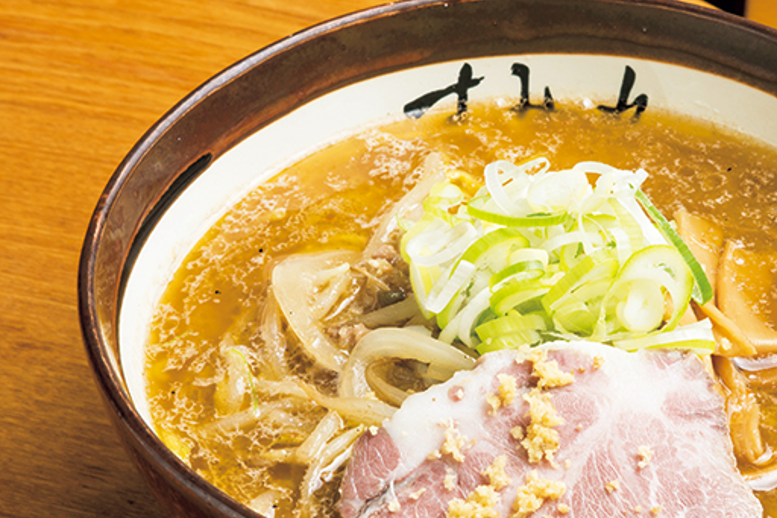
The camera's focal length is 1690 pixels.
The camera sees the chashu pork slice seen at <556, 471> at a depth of 38.6 centimeters.
